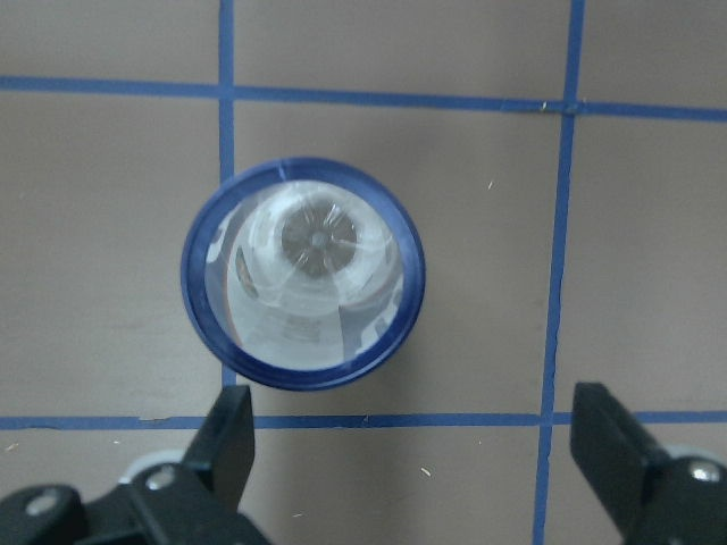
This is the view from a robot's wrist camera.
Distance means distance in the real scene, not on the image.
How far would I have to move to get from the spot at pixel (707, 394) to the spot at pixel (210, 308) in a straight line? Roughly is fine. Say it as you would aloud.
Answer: Forty centimetres.
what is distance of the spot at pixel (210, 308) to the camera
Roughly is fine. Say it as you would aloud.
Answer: Nineteen centimetres.
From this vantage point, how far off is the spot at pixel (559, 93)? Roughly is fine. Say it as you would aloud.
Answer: Thirty-eight centimetres.
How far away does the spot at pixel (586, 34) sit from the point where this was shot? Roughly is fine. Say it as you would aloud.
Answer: Thirty-eight centimetres.
